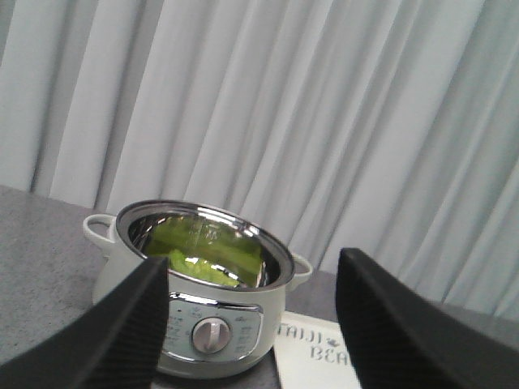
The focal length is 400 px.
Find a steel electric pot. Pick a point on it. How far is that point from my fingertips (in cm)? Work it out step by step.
Where the fingertips would meet: pixel (250, 277), depth ≈ 12.0 cm
Steel electric pot: pixel (231, 275), depth ≈ 60.6 cm
Forward = object depth - fingertip depth = 60.6 - 12.0 = 48.6 cm
Right of the fingertips ≈ -2.8 cm
Down from the fingertips ≈ 11.8 cm
Distance = √(forward² + right² + down²) = √(48.6² + (-2.8)² + 11.8²) = 50.1 cm
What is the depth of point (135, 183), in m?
0.815
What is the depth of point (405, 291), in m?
0.092
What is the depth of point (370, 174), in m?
0.847
